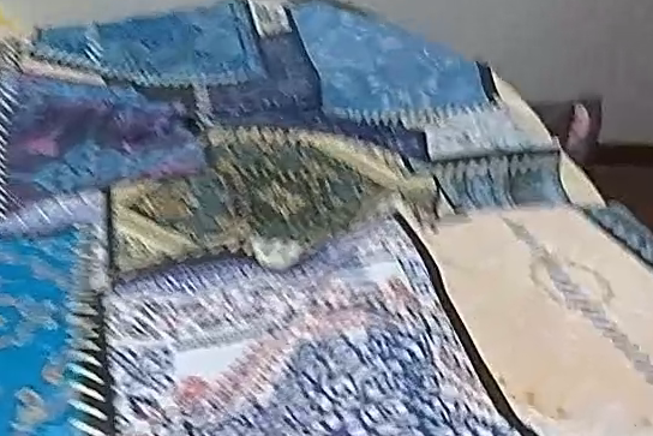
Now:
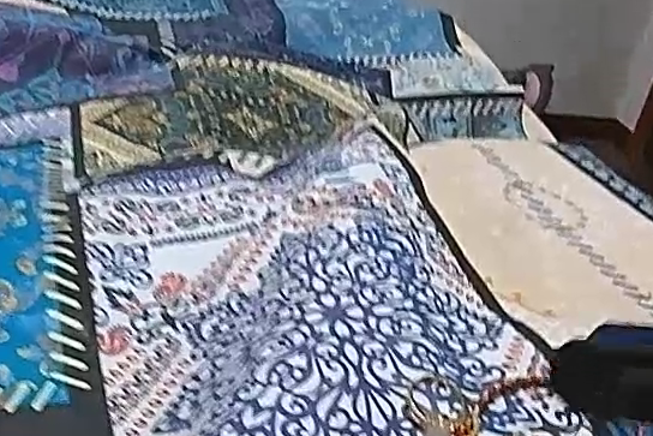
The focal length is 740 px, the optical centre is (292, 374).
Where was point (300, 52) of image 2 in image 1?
[335, 115]
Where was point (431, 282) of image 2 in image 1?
[440, 391]
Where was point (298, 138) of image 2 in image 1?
[329, 215]
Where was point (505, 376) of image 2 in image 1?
out of view
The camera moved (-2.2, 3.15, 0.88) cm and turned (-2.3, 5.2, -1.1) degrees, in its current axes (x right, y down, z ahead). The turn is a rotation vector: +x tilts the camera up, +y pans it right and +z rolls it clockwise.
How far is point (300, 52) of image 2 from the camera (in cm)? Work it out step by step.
Same point in image 1: (335, 115)
Lens distortion: too large to triangulate
Depth by eye ≈ 66.3 cm
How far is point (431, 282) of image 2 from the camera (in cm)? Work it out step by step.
Same point in image 1: (440, 391)
Lens distortion: small
Corrected for the turn = (440, 391) rotated by (2.3, -5.2, 1.1) degrees = (371, 363)
Disparity in y = 363 − 282 = 81 px
Pixels from centre = 363 − 374 = -11 px
Depth = (focal length × move down − pixels from centre × move ahead) ÷ disparity = (740 × 3.15 − (-11) × 0.88) ÷ 81 = (2331 − (-9.68)) ÷ 81 = 2340.68 ÷ 81 = 28.9 cm
